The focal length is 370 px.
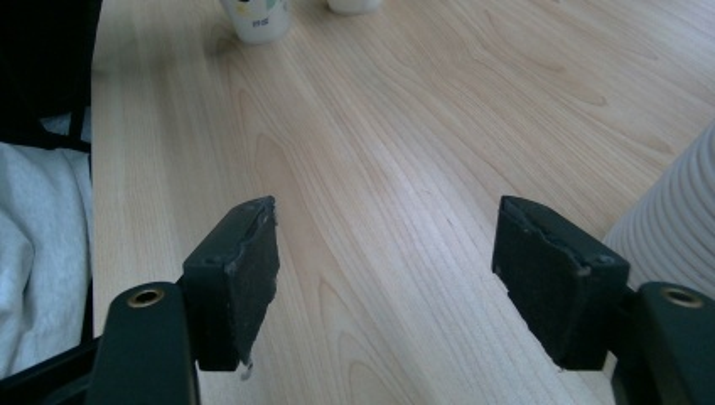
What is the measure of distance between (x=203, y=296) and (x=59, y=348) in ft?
0.64

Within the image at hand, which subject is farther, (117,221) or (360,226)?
(117,221)

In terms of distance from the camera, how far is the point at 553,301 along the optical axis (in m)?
0.07

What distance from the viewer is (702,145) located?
126mm

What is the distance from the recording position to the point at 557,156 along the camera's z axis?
230 millimetres

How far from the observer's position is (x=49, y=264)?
8.94 inches

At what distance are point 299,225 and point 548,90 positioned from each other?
0.20m

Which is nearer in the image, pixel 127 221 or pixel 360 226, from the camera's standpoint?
pixel 360 226

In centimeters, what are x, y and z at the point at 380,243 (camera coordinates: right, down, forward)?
(1.4, 2.4, 21.1)

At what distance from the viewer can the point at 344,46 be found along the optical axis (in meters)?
0.32

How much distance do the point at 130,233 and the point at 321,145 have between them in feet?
0.45

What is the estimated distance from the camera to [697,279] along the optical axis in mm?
133

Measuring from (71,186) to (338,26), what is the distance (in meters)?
0.26

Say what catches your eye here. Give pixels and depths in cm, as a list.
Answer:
- printed cup (255, 17): 32.1 cm

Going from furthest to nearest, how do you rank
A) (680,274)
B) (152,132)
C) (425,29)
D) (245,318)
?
(425,29) > (152,132) > (680,274) > (245,318)

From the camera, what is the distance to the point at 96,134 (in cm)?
29.8

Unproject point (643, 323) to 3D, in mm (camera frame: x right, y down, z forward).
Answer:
(48, 20, 61)

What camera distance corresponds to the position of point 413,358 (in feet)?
0.57
